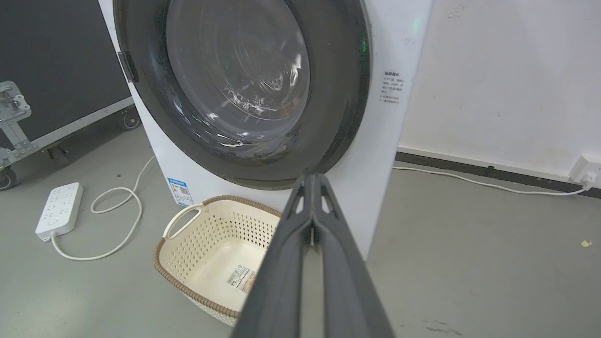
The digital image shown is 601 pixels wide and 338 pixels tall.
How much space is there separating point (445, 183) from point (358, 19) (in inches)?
31.65

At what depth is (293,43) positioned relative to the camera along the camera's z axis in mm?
400

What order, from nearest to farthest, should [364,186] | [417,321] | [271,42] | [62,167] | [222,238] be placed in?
[271,42] → [364,186] → [417,321] → [222,238] → [62,167]

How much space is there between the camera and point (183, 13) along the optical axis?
0.437 metres

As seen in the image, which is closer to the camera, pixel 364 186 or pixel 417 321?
pixel 364 186

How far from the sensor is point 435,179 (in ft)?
3.007

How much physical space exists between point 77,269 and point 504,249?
3.874ft

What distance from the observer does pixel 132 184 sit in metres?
0.934

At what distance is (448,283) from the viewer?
59.9 cm

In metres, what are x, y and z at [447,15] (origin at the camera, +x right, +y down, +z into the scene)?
(0.436, -0.457, 0.696)

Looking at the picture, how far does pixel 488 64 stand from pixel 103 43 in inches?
58.00

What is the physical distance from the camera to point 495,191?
2.814ft

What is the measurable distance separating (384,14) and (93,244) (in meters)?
0.924

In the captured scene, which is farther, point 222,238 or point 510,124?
point 510,124

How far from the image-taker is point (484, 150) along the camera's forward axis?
0.863 meters

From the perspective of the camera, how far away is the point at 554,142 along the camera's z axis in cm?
77.7

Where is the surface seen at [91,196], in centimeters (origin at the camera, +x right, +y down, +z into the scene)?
(-75.7, 10.0, 88.4)

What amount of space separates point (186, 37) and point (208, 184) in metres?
0.358

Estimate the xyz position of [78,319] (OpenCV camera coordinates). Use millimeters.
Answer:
(-507, 345, 542)

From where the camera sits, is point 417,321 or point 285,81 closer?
point 285,81

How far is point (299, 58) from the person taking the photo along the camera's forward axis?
40.9 centimetres

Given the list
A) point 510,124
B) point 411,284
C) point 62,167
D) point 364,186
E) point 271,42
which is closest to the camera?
point 271,42

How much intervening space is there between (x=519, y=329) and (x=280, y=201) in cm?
60.8
